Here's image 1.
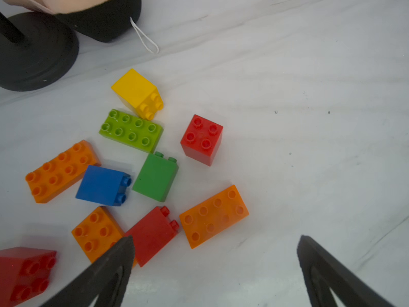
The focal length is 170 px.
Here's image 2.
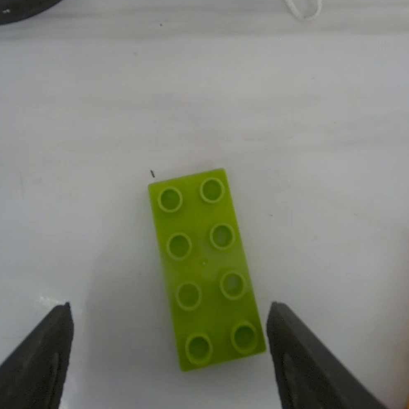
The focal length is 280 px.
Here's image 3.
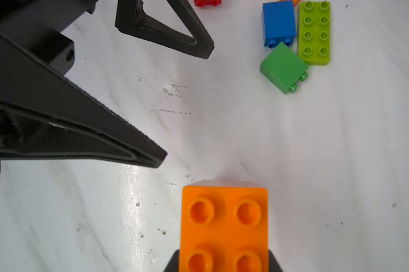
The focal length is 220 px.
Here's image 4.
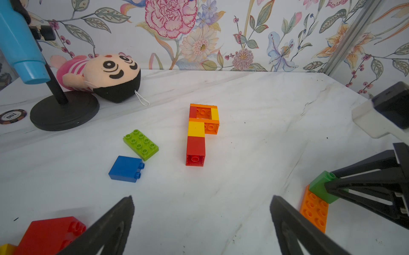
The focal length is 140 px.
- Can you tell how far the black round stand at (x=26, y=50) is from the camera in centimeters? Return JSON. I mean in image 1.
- {"value_cm": 21.0}
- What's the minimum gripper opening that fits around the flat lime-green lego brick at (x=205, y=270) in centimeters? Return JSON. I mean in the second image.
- {"value_cm": 3.1}
